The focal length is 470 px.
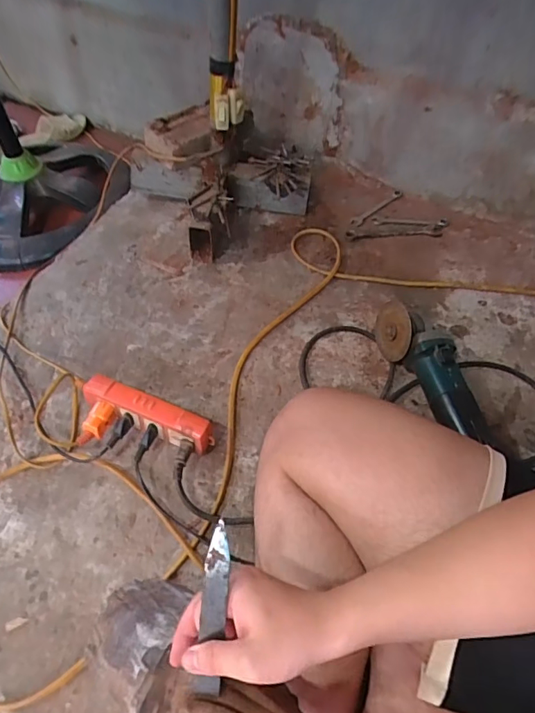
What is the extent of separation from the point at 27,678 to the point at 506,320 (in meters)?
0.854

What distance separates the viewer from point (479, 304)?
833 mm

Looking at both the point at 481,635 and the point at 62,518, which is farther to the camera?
the point at 62,518

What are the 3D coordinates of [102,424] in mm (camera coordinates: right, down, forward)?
(-226, 93, 640)

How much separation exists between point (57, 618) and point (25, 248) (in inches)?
26.76

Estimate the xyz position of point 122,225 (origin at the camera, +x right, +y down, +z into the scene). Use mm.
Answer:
(-277, -251, 893)

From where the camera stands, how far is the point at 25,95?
115.7 centimetres

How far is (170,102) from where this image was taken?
39.42 inches

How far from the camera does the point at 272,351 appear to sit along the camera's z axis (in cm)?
77.7

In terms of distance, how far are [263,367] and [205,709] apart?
18.71 inches

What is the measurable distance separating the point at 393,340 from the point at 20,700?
0.653 meters

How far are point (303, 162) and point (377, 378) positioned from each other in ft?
1.398

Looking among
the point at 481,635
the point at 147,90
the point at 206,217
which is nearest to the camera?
the point at 481,635

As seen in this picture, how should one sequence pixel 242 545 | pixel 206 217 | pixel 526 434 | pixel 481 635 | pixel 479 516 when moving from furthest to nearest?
pixel 206 217 > pixel 526 434 > pixel 242 545 > pixel 479 516 > pixel 481 635

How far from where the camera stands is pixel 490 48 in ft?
2.548

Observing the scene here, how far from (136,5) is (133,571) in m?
0.917

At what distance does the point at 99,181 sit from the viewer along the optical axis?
3.437 feet

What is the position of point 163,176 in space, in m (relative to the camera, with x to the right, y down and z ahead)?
(-0.193, -0.335, 0.869)

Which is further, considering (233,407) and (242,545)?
(233,407)

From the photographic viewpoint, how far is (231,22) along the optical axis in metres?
0.615

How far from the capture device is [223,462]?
0.671 m

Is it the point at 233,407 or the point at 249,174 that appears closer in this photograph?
the point at 233,407

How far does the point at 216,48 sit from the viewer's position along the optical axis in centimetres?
63.7
